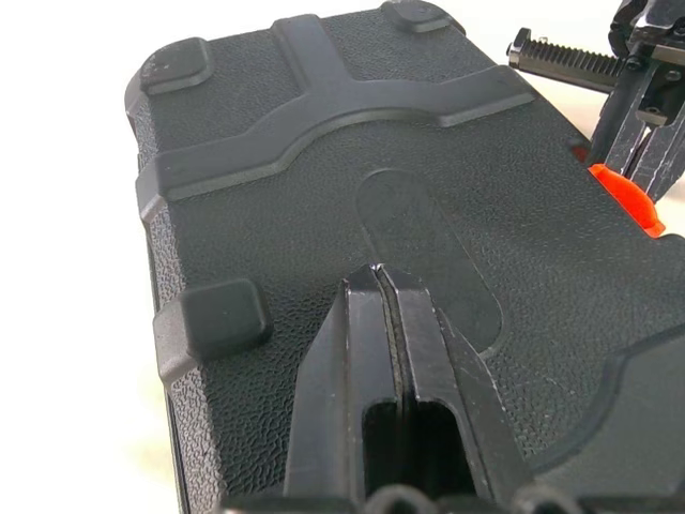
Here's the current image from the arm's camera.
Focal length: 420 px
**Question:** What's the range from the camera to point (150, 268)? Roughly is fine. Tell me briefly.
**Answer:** Roughly 111 millimetres from the viewpoint.

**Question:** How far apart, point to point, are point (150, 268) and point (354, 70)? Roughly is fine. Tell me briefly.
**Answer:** Around 92 millimetres.

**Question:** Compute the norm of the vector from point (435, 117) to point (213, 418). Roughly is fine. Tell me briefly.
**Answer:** Somewhere around 107 millimetres.

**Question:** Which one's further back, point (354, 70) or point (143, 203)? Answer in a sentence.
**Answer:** It would be point (354, 70).

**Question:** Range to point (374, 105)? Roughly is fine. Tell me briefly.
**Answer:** 135 millimetres.

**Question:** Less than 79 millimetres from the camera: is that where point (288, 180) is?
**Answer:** No.

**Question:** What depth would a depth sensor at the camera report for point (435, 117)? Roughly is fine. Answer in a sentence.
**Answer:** Point (435, 117) sits about 134 millimetres away.

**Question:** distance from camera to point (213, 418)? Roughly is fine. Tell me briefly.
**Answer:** Roughly 89 millimetres.

